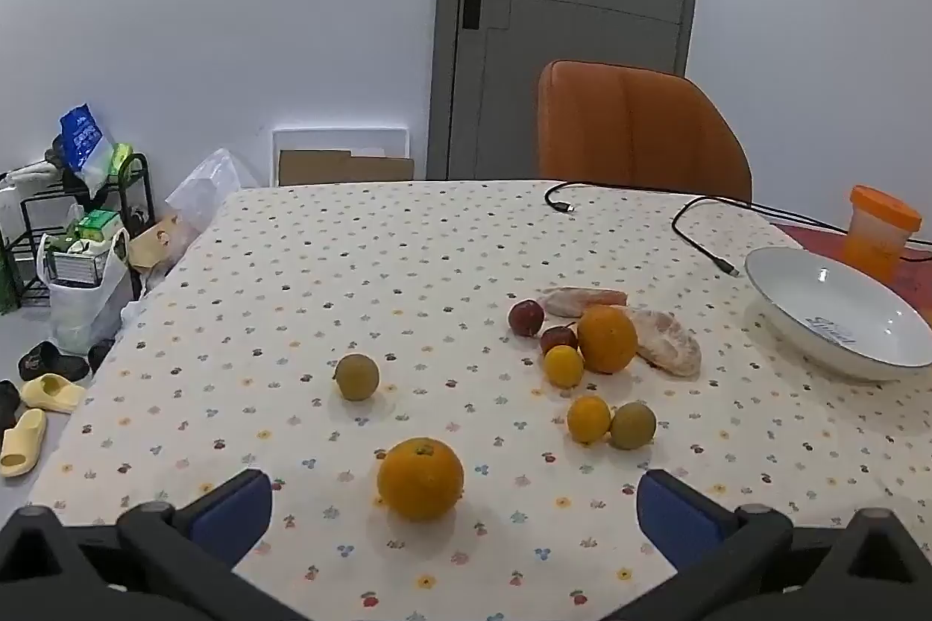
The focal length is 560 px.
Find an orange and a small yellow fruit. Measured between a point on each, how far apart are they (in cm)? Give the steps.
Orange: at (419, 478), depth ≈ 24.4 cm
Small yellow fruit: at (589, 418), depth ≈ 30.2 cm
Difference across the image ≈ 9.2 cm
Depth difference = 30.2 - 24.4 = 5.8 cm
Straight-line distance = sqrt(difference across the image^2 + depth difference^2) = sqrt(9.2^2 + 5.8^2) = 10.9 cm
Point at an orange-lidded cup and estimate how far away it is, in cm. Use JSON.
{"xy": [883, 223], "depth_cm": 51.3}
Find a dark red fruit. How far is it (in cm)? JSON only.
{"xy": [527, 317], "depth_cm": 39.0}
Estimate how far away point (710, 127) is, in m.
0.88
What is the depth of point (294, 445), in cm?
29.3
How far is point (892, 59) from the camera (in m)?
0.82
